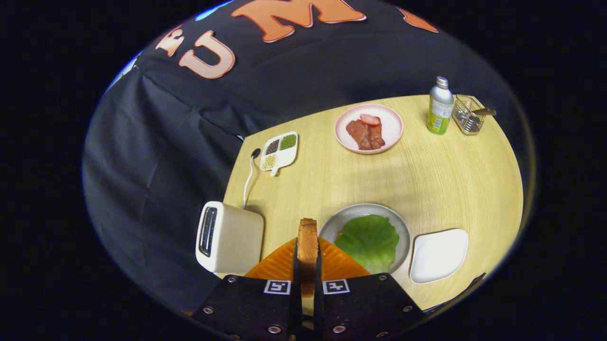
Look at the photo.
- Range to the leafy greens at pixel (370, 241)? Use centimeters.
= 26.6
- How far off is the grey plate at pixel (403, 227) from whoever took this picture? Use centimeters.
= 24.9
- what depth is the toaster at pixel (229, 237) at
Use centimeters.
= 30.1
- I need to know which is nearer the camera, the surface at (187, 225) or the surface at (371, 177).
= surface at (371, 177)
